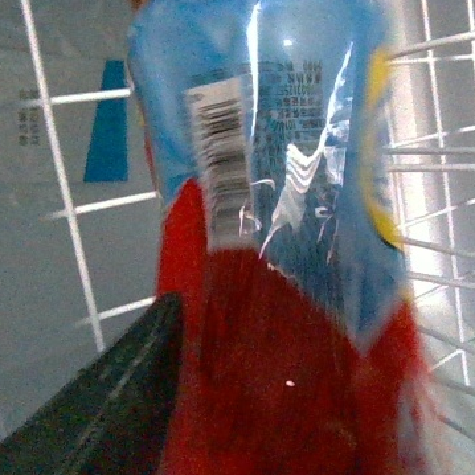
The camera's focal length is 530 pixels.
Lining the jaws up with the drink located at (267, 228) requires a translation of 1.2 centimeters left and 1.5 centimeters up.
